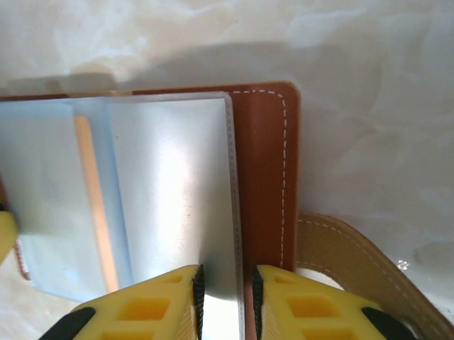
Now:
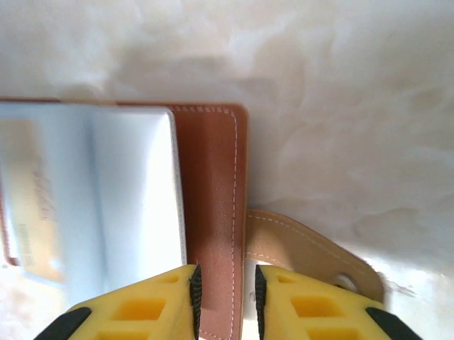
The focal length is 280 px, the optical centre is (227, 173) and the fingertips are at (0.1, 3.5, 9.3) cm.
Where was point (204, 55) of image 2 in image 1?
[256, 38]
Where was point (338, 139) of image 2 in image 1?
[414, 153]
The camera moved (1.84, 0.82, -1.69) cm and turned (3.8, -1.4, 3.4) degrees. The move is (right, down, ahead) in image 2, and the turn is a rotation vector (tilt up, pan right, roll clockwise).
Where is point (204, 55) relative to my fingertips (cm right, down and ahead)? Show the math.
In image 1: (256, 38)
Lens distortion: small
With the camera's turn undone = (256, 38) rotated by (-3.8, 1.4, -3.4) degrees = (255, 58)
Parallax in x = 255 - 204 = 51 px
Pixels from centre = 255 - 227 = 28 px
Depth = (focal length · move right - pixels from centre · move ahead) / parallax = (280 · 1.84 - 28 · (-1.69)) / 51 = (515.2 - (-47.32)) / 51 = 562.52 / 51 = 11.0 cm
Right of the camera = (x - centre x) · depth / focal length = (204 - 227) · 11.0 / 280 = -0.9 cm
Down from the camera = (y - centre y) · depth / focal length = (55 - 173) · 11.0 / 280 = -4.6 cm
Offset = (right, down, depth) - fingertips = (-0.9, -4.6, 11.0) - (0.1, 3.5, 9.3) = (-1.0, -8.1, 1.7) cm
Between the fingers? no
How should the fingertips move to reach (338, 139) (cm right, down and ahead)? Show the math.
In image 1: (414, 153)
Lens distortion: small
With the camera's turn undone = (414, 153) rotated by (-3.8, 1.4, -3.4) degrees = (422, 160)
Parallax in x = 422 - 338 = 84 px
Pixels from centre = 422 - 227 = 195 px
Depth = (focal length · move right - pixels from centre · move ahead) / parallax = (280 · 1.84 - 195 · (-1.69)) / 84 = (515.2 - (-329.55)) / 84 = 844.75 / 84 = 10.1 cm
Right of the camera = (x - centre x) · depth / focal length = (338 - 227) · 10.1 / 280 = 4.0 cm
Down from the camera = (y - centre y) · depth / focal length = (139 - 173) · 10.1 / 280 = -1.2 cm
Offset = (right, down, depth) - fingertips = (4.0, -1.2, 10.1) - (0.1, 3.5, 9.3) = (3.9, -4.7, 0.8) cm
Between the fingers? no
